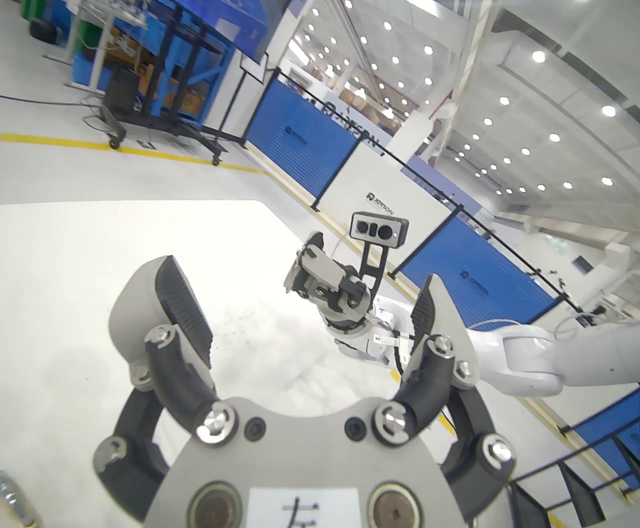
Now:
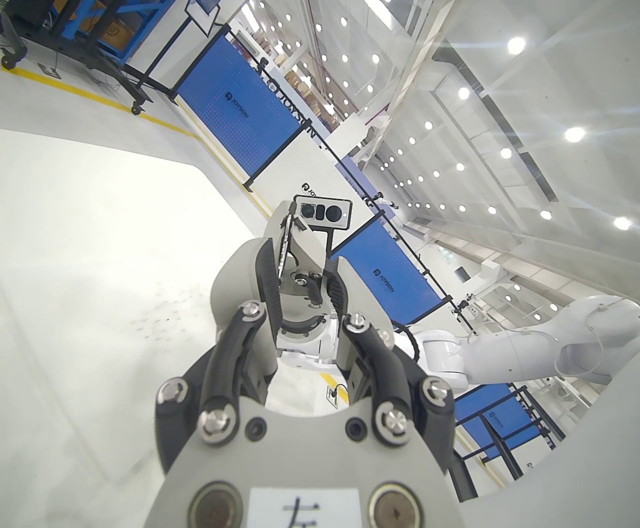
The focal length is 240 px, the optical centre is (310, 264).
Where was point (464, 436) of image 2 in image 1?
[597, 462]
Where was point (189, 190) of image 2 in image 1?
[253, 222]
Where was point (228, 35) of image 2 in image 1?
[280, 76]
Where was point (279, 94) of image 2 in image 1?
[334, 116]
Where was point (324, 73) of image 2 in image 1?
[377, 81]
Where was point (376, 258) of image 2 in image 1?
[462, 259]
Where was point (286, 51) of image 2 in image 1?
[336, 72]
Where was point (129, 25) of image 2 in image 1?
[199, 92]
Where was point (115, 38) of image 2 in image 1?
[190, 106]
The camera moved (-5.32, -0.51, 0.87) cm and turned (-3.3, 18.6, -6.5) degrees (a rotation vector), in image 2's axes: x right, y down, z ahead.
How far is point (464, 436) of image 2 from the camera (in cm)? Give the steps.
In image 1: (597, 462)
Lens distortion: too large to triangulate
Depth by eye ≈ 388.7 cm
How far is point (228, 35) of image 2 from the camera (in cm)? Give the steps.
In image 1: (280, 76)
Lens distortion: too large to triangulate
Depth by eye ≈ 273.4 cm
